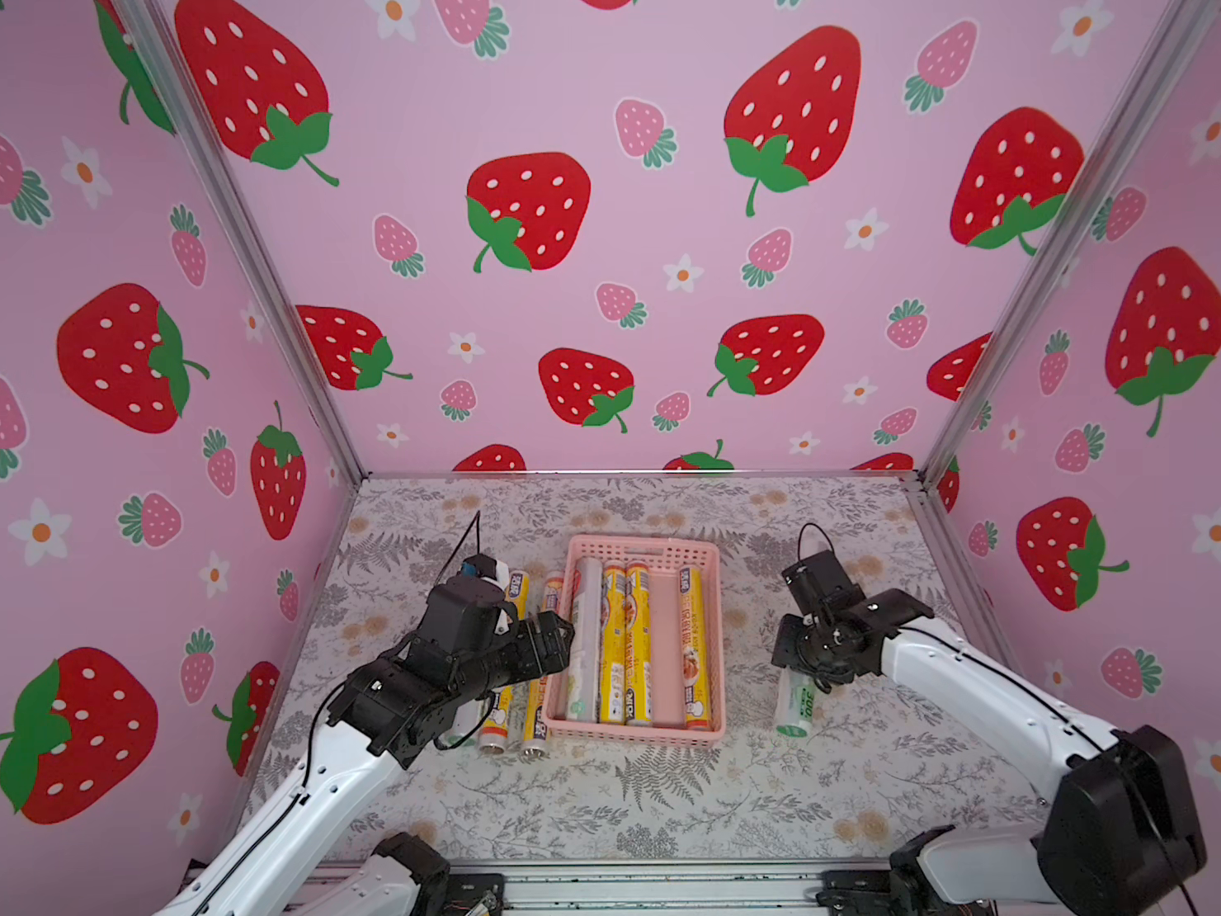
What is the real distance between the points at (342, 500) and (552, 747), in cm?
70.4
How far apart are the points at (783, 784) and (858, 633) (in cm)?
36.0
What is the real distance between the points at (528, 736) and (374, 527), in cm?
53.9
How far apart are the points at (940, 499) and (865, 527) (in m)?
0.232
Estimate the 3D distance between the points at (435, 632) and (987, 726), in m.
0.479
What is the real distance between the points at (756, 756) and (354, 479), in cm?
93.7
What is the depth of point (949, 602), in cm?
105.5
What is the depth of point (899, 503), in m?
1.196
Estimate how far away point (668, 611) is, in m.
1.031
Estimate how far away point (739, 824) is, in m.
0.820
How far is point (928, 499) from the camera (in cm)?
125.0
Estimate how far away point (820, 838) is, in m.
0.809
